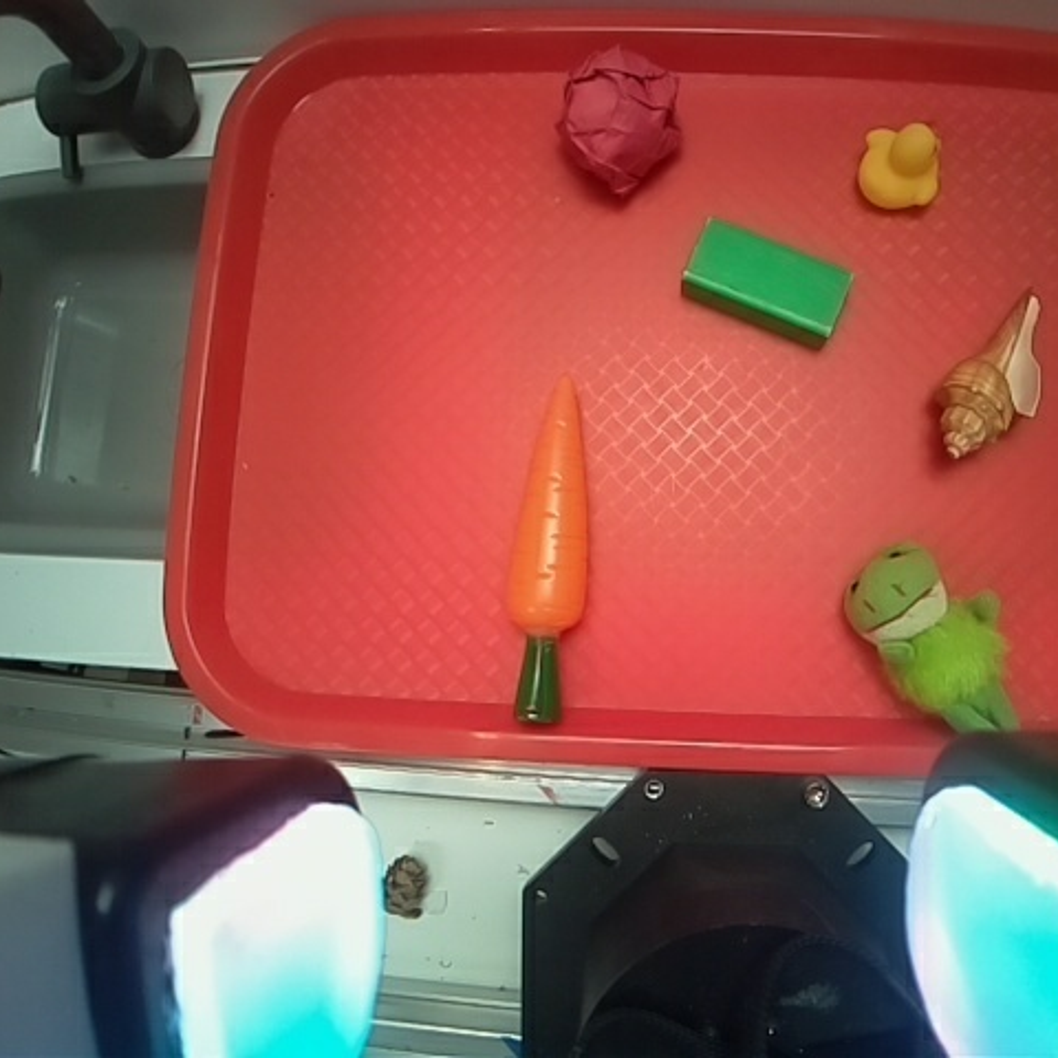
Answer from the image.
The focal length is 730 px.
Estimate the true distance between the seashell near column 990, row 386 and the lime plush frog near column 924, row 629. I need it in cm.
I get 9.1 cm.
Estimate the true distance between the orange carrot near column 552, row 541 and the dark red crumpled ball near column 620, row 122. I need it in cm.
I get 16.0 cm.
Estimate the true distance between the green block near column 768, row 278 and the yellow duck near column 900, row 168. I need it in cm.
I get 7.0 cm.
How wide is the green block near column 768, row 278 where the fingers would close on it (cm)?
It measures about 3.2 cm.
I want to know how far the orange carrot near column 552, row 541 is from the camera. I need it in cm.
Estimated at 27.4 cm.
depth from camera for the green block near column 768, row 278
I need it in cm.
It's 28.1 cm away.
